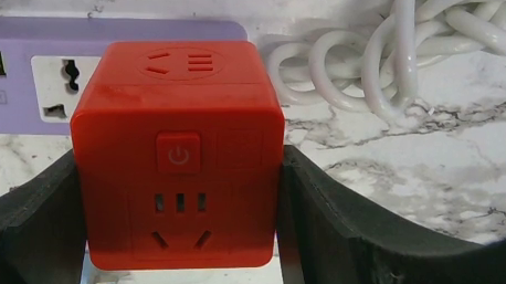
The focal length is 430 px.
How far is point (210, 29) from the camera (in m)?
0.21
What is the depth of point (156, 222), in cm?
12.9
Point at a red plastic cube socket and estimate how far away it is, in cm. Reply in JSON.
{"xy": [178, 124], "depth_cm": 11.6}
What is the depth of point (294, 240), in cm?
10.6
